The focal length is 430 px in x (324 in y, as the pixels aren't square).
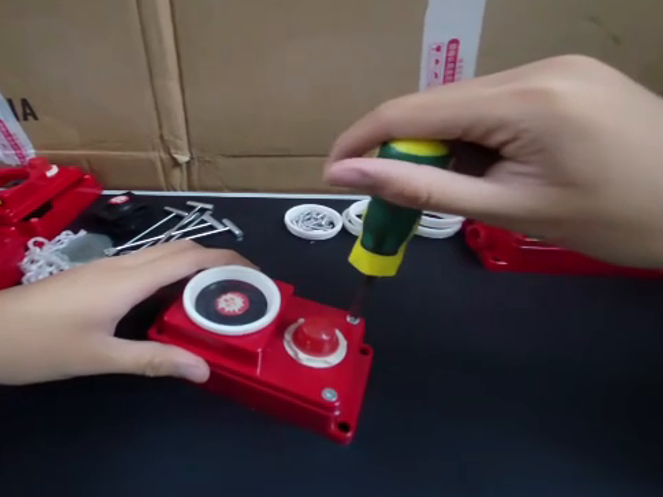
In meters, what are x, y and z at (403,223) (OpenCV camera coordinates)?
(0.029, -0.016, 0.197)

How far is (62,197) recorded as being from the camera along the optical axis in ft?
1.23

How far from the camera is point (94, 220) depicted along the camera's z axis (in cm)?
35.5

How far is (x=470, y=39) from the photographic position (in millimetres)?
354

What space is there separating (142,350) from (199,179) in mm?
281

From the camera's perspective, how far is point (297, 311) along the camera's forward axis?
0.26 meters

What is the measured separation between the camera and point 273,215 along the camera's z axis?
0.41 meters

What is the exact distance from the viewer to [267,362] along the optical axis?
0.817 ft

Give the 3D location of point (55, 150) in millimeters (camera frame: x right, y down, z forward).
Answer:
(-289, -130, 387)

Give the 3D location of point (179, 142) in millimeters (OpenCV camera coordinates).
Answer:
(-153, -140, 402)

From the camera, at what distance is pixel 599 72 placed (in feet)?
0.48

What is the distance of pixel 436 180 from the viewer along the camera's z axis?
0.15 metres

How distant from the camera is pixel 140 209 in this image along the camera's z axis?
1.221ft
